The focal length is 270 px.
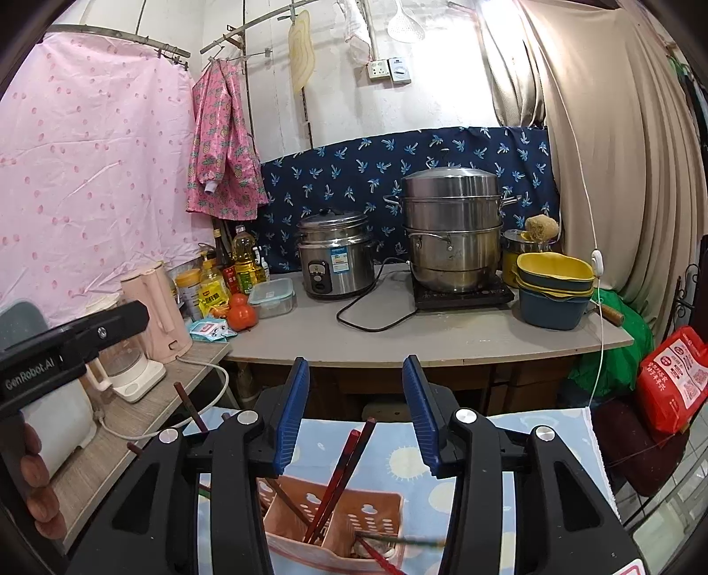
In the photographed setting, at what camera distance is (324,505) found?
0.199 meters

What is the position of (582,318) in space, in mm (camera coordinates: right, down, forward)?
(618, 57, 557)

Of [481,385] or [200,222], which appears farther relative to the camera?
[200,222]

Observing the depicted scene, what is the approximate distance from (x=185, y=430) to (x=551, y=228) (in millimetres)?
1080

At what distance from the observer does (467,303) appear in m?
0.695

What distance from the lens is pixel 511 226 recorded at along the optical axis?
2.835ft

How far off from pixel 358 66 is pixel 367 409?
1.427 metres

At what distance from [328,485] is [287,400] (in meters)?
0.171

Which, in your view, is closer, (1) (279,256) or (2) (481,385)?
(2) (481,385)

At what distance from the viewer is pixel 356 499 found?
0.665 feet

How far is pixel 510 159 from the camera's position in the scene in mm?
798

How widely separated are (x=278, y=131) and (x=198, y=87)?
0.467 metres

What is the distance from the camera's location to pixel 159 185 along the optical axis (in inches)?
30.71

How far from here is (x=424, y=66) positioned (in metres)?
0.820

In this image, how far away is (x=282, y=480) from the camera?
8.64 inches

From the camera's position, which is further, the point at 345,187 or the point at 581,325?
the point at 345,187

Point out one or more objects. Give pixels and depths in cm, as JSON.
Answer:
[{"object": "basket", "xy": [354, 508], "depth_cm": 21.4}]

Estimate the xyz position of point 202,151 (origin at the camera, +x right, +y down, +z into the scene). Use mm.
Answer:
(-582, -554, 808)
